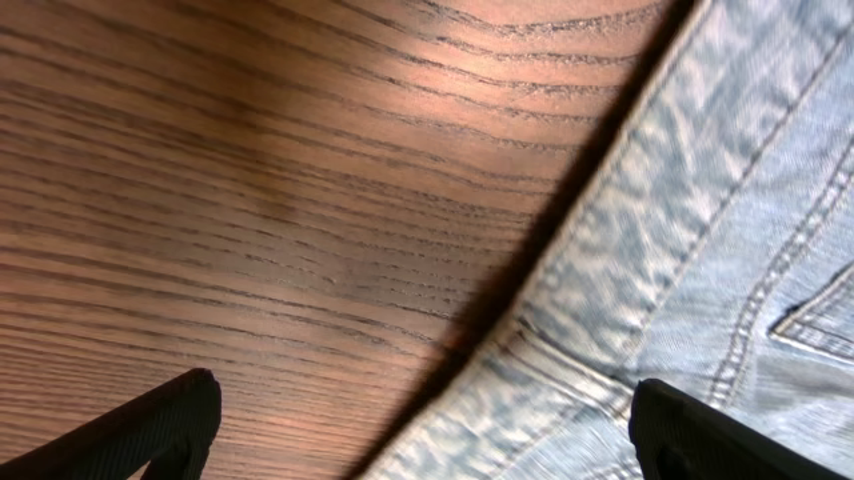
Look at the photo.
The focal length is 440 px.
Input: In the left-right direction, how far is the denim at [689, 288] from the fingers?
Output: Right 9.4 cm
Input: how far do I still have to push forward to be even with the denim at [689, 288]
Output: 6.0 cm
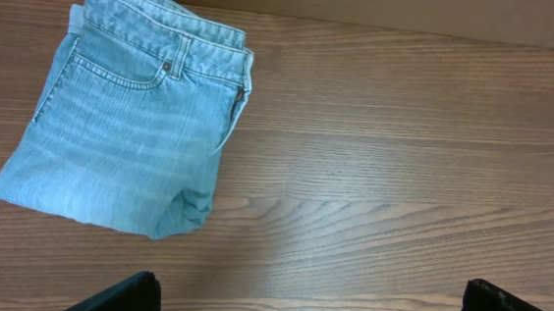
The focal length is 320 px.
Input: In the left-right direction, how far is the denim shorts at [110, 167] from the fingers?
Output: Left 21.7 cm
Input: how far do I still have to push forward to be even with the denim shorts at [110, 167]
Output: 23.7 cm
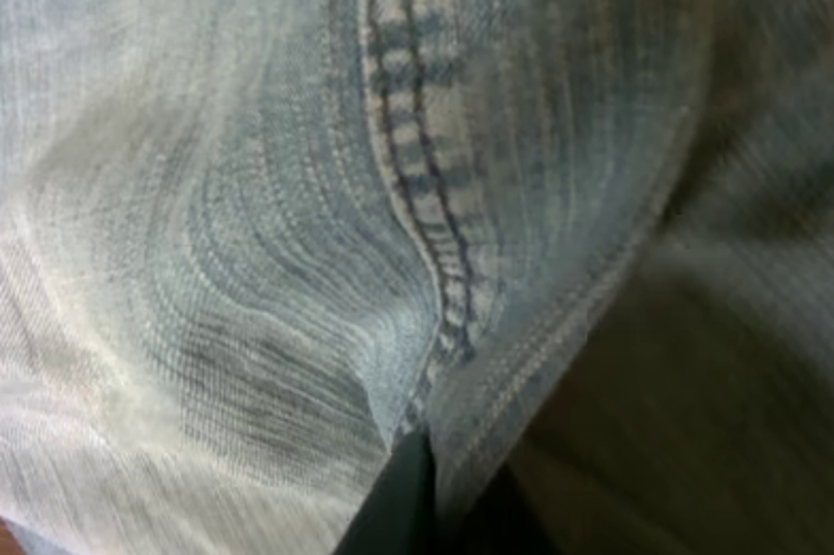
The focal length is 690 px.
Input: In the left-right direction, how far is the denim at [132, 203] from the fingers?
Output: Left 6.7 cm
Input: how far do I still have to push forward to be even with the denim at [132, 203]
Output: 6.4 cm
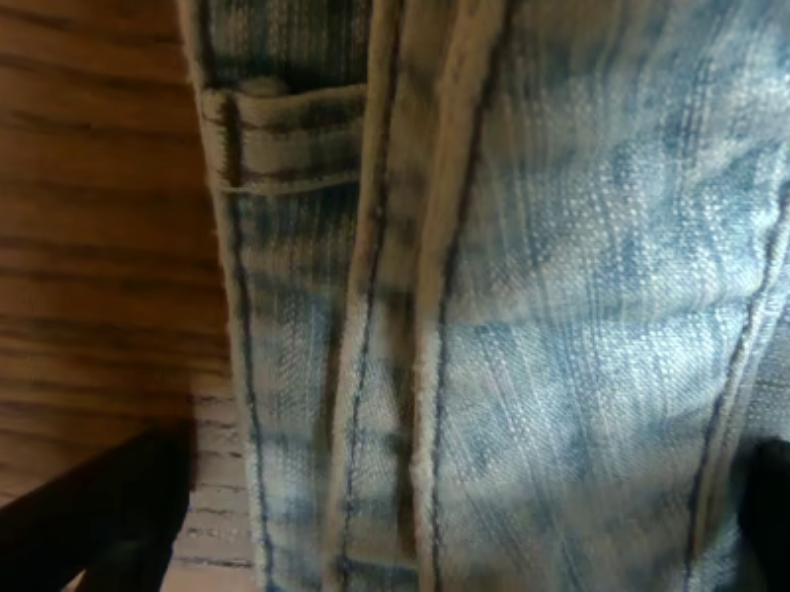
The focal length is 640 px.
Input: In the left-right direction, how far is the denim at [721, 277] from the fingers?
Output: Right 3.4 cm
